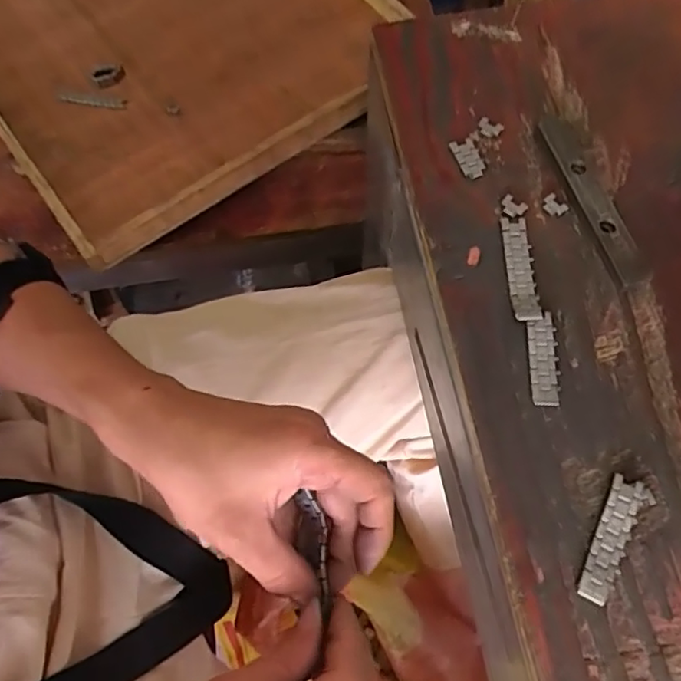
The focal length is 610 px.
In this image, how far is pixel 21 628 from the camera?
0.353 meters

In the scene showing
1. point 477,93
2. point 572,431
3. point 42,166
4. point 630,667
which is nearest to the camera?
point 630,667

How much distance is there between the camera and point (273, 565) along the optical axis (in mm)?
258

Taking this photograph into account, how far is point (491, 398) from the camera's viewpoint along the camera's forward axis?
0.277 m

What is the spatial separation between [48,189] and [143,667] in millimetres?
404

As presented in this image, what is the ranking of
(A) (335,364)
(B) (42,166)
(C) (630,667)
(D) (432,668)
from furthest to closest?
(B) (42,166), (D) (432,668), (A) (335,364), (C) (630,667)

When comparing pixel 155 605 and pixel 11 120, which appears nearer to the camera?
pixel 155 605

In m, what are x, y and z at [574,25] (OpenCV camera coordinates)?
(0.137, -0.184, 0.354)

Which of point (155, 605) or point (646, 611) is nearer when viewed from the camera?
point (646, 611)

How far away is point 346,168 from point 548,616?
46.2 cm

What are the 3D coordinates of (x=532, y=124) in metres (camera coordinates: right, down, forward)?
(0.106, -0.119, 0.334)

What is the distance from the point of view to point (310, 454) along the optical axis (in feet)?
0.817

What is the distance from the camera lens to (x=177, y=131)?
600mm

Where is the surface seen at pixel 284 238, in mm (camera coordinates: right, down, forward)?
(-55, -99, 587)

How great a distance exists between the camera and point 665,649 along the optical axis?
23.7cm

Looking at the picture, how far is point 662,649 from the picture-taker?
238 mm

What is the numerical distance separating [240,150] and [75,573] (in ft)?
1.226

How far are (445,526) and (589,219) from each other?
0.327 meters

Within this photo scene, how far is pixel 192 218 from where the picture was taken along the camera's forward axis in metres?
0.554

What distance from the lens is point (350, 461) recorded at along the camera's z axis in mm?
257

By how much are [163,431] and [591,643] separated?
0.192m

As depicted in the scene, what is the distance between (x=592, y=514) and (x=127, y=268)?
0.476 metres

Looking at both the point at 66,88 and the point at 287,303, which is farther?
the point at 66,88
